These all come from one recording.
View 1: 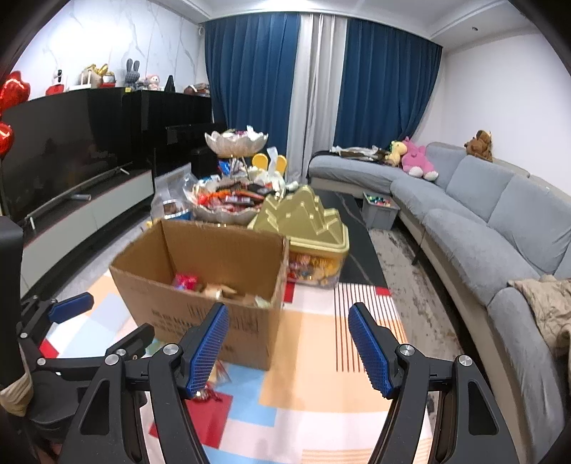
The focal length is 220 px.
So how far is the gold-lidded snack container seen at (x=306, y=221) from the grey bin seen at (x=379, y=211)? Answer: Approximately 54.6 inches.
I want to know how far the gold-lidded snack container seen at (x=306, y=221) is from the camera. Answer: Approximately 16.1 inches.
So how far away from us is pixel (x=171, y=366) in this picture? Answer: Approximately 2.6 inches.
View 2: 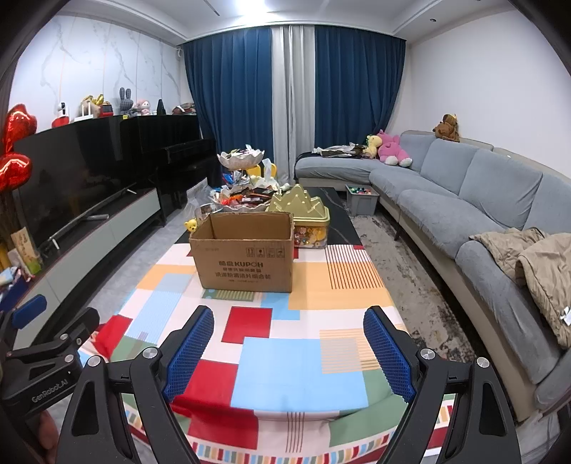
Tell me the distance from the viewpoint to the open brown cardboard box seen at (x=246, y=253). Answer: Approximately 18.6 inches.
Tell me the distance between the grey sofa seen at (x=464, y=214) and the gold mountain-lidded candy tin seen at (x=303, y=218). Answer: Approximately 38.2 inches.
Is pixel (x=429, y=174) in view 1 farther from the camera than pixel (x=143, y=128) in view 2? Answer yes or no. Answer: Yes.
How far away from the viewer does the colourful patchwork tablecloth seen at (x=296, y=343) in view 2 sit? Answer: Approximately 15.8 inches.
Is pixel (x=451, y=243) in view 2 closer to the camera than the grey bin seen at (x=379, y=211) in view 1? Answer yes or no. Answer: Yes.
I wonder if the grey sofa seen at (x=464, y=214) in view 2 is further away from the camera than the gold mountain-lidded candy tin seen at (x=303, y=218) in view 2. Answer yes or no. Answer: Yes.
